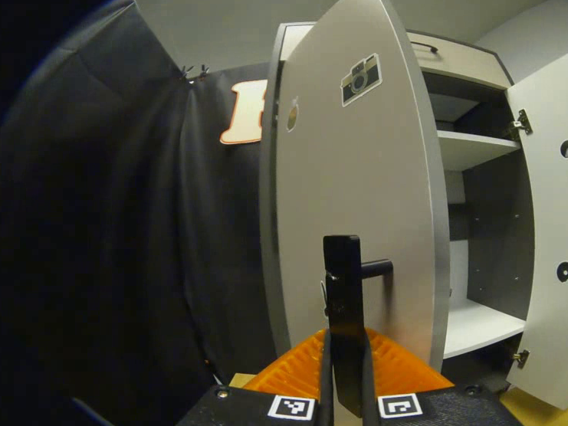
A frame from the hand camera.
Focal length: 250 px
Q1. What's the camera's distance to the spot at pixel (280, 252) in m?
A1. 0.304m

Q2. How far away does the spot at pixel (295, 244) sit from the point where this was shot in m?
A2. 0.260m

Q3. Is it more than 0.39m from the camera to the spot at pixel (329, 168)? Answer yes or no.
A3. No

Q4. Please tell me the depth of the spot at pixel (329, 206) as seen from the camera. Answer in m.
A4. 0.192m

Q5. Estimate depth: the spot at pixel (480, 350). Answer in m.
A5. 0.398m

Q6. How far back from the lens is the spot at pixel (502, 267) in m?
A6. 0.381m

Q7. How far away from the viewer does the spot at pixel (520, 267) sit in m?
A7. 0.315m

